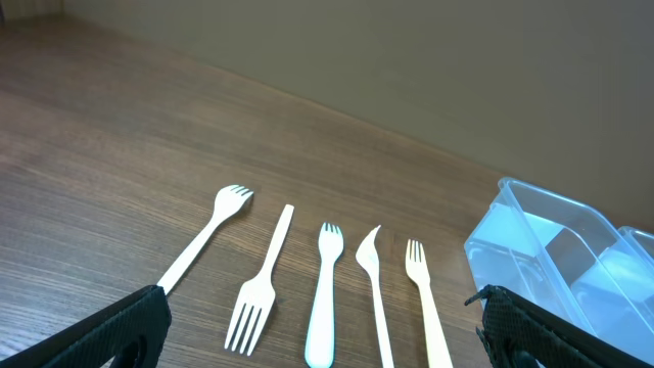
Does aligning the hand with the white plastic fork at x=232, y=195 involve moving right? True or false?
false
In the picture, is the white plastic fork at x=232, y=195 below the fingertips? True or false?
false
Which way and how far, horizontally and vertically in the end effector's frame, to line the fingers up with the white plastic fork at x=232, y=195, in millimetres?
left 96 mm, down 85 mm
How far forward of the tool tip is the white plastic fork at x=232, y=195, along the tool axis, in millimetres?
approx. 225 mm
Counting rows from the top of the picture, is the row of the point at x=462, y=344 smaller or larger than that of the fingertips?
larger
